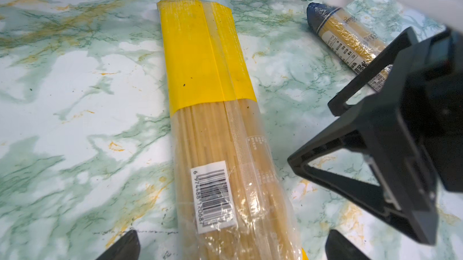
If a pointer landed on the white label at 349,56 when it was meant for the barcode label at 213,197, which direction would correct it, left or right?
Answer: Left
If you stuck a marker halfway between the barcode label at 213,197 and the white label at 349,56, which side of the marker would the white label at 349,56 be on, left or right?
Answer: Right
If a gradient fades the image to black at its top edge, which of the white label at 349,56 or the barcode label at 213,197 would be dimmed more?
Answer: The white label
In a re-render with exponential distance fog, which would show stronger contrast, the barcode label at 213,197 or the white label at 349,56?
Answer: The barcode label
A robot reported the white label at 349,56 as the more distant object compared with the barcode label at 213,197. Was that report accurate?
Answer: Yes
